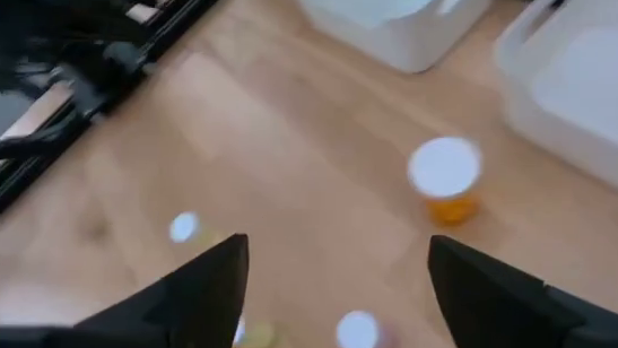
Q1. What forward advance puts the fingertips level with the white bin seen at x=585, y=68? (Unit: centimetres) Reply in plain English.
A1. Ignoring sideways offset, the white bin seen at x=585, y=68 is ahead of the fingertips along the gripper's pointing direction by 22.0 cm.

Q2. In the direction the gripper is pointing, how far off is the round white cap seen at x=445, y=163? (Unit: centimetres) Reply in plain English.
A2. The forward offset of the round white cap seen at x=445, y=163 from the gripper's fingertips along the gripper's pointing direction is 13.9 cm.

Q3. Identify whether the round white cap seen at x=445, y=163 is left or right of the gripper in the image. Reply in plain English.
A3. Relative to the end effector, the round white cap seen at x=445, y=163 falls on the right.

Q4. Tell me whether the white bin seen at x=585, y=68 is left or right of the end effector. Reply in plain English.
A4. To bring the tool in line with the white bin seen at x=585, y=68, nudge it right.

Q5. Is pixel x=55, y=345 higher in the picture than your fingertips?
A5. No.

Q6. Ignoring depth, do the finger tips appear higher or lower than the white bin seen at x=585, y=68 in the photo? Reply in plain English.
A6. The finger tips are lower in the photo.

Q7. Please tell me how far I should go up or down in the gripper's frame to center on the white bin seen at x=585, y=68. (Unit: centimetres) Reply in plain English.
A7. The gripper's vertical error to the white bin seen at x=585, y=68, expressed in its own frame, is 4.6 cm up.

